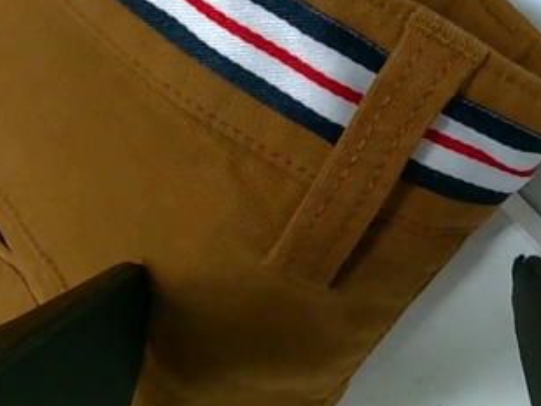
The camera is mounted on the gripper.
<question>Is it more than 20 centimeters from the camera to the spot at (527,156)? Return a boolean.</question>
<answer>False</answer>
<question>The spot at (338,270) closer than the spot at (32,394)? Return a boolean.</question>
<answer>False</answer>
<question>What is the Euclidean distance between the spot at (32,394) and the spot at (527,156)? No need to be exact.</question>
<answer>Around 9 centimeters</answer>
